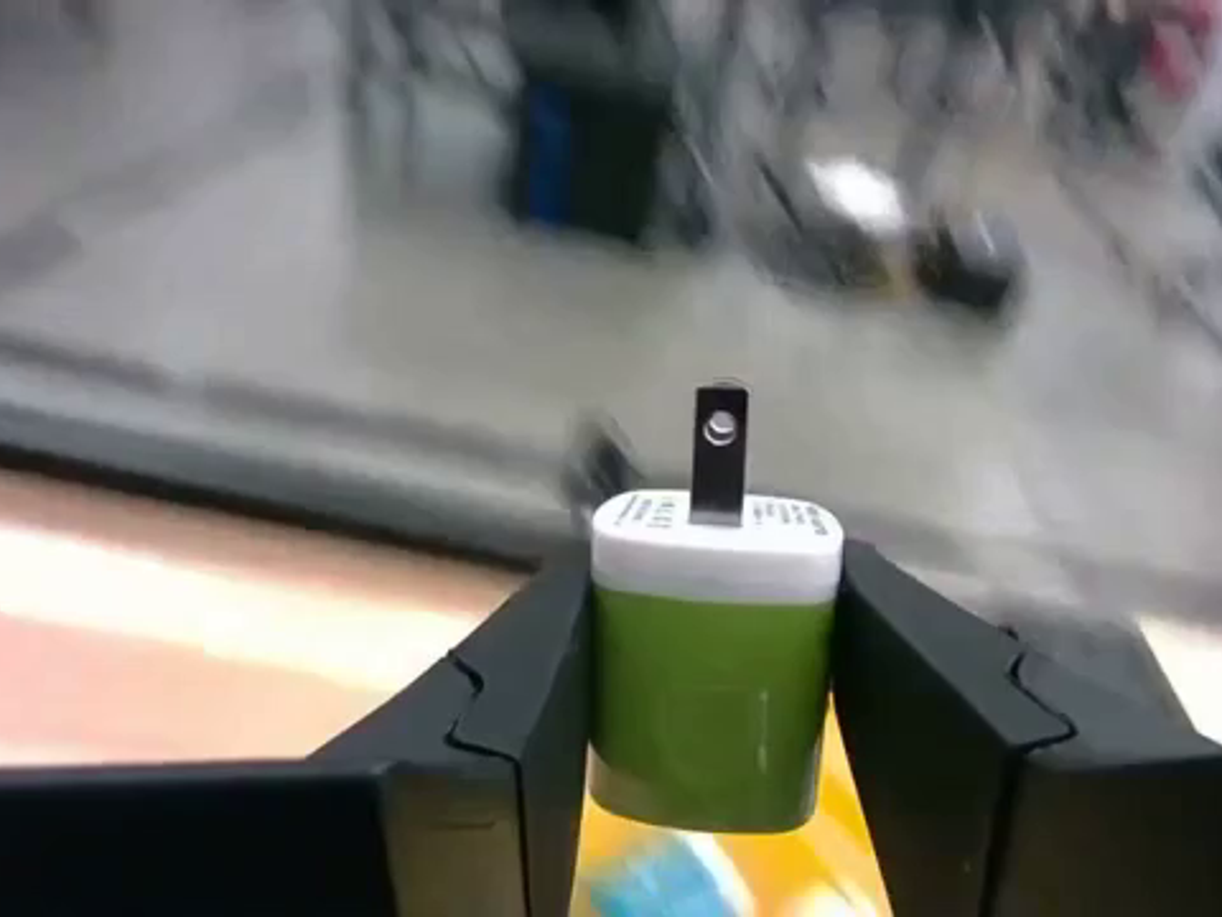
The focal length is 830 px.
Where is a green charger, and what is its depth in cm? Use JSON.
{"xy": [716, 559], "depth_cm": 8.8}
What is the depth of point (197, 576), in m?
0.274
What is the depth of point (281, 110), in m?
2.988
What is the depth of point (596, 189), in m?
2.535
